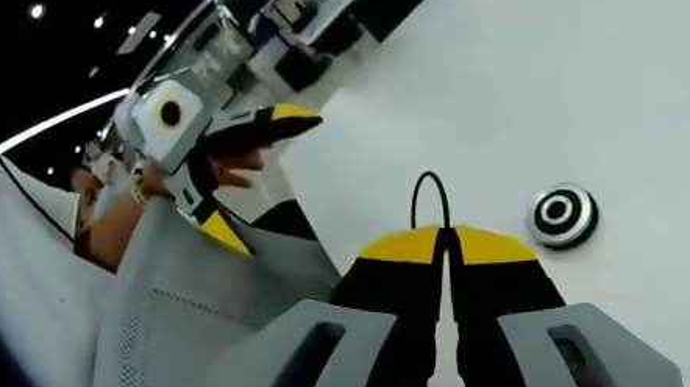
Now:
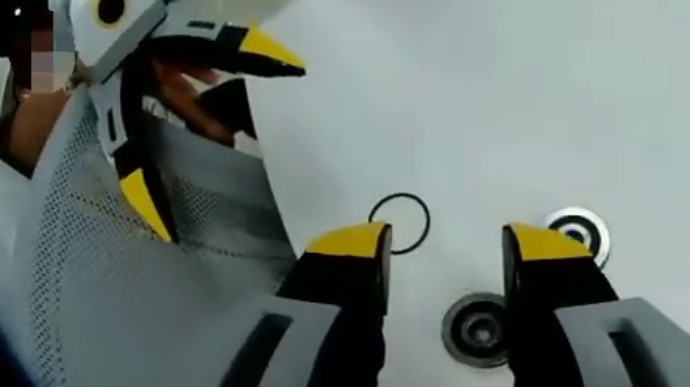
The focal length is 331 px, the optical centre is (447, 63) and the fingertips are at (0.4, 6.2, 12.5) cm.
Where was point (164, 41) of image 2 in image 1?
[215, 136]
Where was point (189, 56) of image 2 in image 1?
[236, 146]
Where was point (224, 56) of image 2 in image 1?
[261, 132]
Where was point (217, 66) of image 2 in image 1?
[259, 144]
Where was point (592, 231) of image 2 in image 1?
[572, 197]
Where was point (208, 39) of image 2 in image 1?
[248, 123]
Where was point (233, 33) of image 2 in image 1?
[264, 113]
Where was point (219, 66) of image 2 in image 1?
[260, 143]
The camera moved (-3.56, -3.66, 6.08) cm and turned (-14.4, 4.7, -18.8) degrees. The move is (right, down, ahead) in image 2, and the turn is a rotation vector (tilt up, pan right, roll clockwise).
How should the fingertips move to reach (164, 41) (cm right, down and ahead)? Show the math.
Same point in image 1: (215, 136)
Lens distortion: too large to triangulate
Depth ≈ 16.9 cm
Right of the camera ≈ -19.9 cm
Down from the camera ≈ -1.6 cm
Offset = (right, down, depth) − fingertips = (-19.9, -1.6, 16.9) − (0.4, 6.2, 12.5) = (-20.3, -7.8, 4.4) cm
Between the fingers? no
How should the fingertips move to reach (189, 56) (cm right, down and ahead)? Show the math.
Same point in image 1: (236, 146)
Lens distortion: too large to triangulate
Depth ≈ 18.5 cm
Right of the camera ≈ -18.6 cm
Down from the camera ≈ -0.5 cm
Offset = (right, down, depth) − fingertips = (-18.6, -0.5, 18.5) − (0.4, 6.2, 12.5) = (-19.0, -6.7, 6.0) cm
Between the fingers? no
